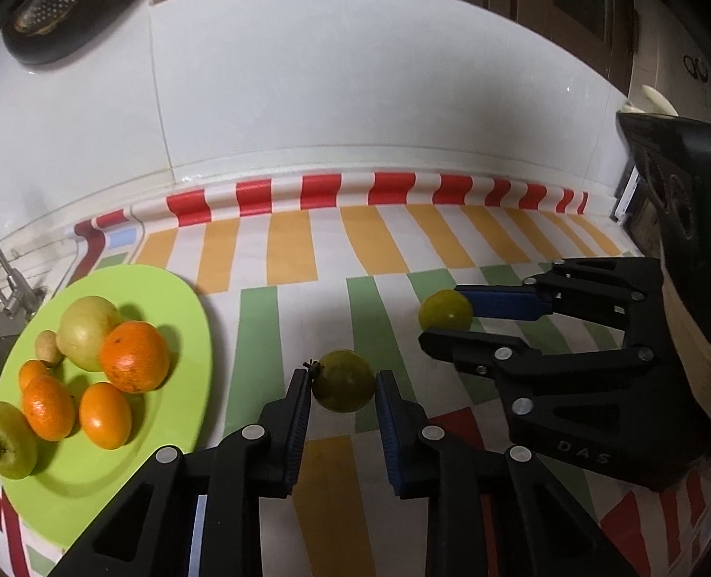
**Question:** Estimate how far the green plate seen at 180,409 lies from the striped cloth seen at 294,247 in the physical scene. Round it.
**Answer:** approx. 0.16 m

**Question:** How far back from the lens is the green plate seen at 180,409? Round it.
**Answer:** approx. 0.12 m

**Question:** distance camera pixel 566,239
Round it.
**Answer:** approx. 0.30 m

**Question:** For this image, determine the depth of the stemmed green fruit seen at 344,385. Round it.
**Answer:** approx. 0.11 m

**Question:** Do you think pixel 228,374 or the striped cloth seen at 294,247 is closer to the camera?
**Answer:** pixel 228,374

**Question:** If I'm looking through this camera, how far away is pixel 410,290? Round it.
**Answer:** approx. 0.21 m

**Question:** depth check: pixel 297,499 vs pixel 567,206, which is farther
**Answer:** pixel 567,206

